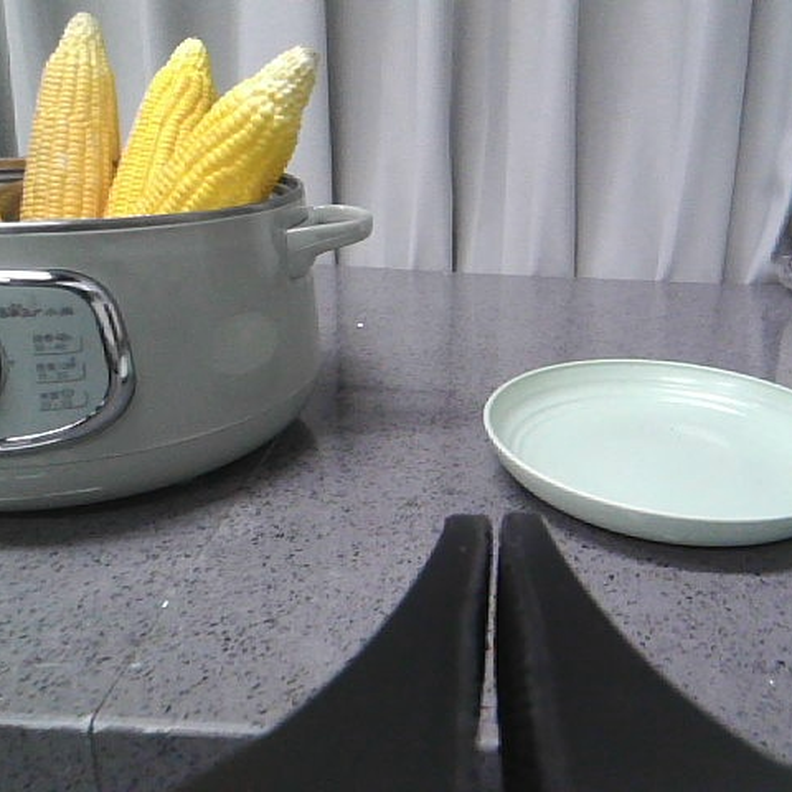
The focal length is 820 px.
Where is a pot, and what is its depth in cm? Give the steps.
Position in the image: (144, 347)
Edge pixels: (148, 216), (188, 477)
Apparent size = √((188 − 148)² + (477 − 216)²) = 264 px
Actual size ≈ 11.8 cm
Distance = focal length × actual size / apparent size = 820 × 11.8 / 264 = 36.7 cm
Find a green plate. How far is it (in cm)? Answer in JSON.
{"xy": [654, 449], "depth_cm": 44.1}
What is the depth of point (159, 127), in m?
0.468
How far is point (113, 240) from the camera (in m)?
0.325
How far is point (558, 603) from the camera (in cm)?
9.1
